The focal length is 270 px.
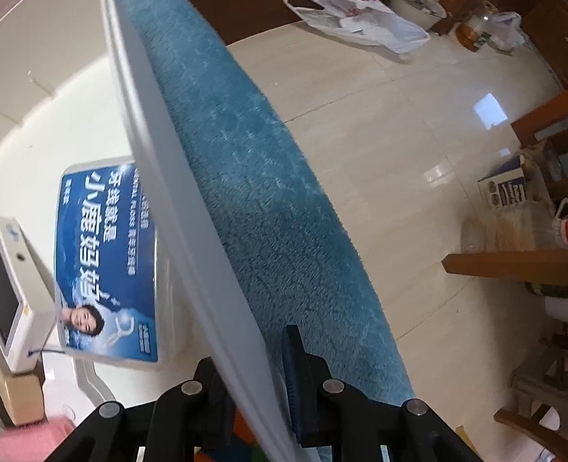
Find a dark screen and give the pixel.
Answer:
[9,292]

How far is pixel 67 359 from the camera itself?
0.098 m

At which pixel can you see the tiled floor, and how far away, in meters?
(414, 136), 0.881 meters

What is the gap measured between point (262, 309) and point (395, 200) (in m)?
0.822

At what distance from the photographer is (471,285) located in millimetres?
836

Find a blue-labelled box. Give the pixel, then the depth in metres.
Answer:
(109, 261), 0.090 metres

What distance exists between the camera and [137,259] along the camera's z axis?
91mm

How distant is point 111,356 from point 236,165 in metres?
0.105

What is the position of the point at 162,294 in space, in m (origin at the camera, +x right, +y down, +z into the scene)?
(-0.045, 0.023, 0.093)

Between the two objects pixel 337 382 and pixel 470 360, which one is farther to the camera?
pixel 470 360

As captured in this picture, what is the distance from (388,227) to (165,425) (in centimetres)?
85.8

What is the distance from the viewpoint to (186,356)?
0.389 feet

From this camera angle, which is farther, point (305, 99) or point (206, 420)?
point (305, 99)

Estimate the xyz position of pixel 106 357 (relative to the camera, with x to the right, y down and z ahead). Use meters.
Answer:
(-0.073, 0.050, 0.087)

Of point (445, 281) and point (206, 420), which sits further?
point (445, 281)

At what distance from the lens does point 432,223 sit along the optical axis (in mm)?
847

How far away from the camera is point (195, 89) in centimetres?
13.6

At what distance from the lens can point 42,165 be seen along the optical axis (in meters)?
0.125

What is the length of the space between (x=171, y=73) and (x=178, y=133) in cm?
4.6

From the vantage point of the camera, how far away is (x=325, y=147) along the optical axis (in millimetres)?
845
